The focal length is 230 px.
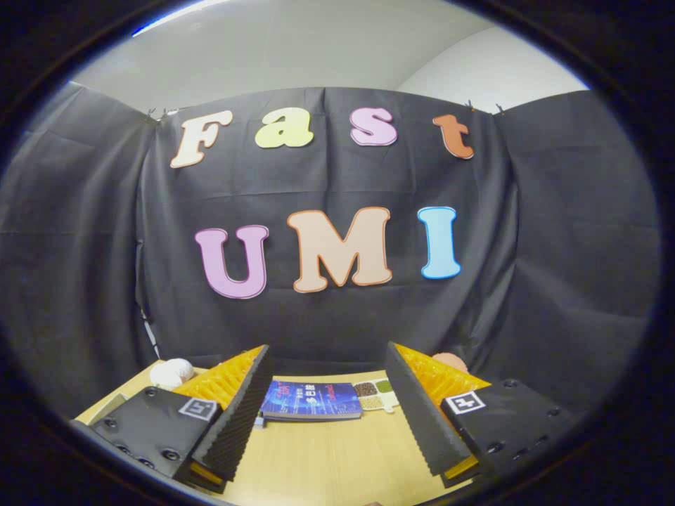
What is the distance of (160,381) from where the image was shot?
42.3cm

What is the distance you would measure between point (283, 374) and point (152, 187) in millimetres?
1125

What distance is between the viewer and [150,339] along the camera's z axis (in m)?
0.741

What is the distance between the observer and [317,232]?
80.6 centimetres

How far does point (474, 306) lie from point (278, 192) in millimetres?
945

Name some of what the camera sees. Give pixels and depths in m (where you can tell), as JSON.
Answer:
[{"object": "blue book", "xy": [311, 400], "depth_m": 0.485}, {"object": "wooden table", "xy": [325, 457]}]

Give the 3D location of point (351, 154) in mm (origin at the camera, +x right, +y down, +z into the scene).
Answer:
(56, -429, 806)

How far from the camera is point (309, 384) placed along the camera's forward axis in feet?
1.859

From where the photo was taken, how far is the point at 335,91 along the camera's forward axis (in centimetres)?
79.4

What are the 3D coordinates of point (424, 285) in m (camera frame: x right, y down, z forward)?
(0.333, 0.141, 0.832)

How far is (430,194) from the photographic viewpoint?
826 mm

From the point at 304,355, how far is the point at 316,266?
16.23 inches

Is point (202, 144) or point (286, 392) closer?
point (286, 392)

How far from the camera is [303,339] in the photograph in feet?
2.674

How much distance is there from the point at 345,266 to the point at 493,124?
1126mm

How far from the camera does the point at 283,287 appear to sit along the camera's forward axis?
807mm

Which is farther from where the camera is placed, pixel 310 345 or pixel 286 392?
pixel 310 345
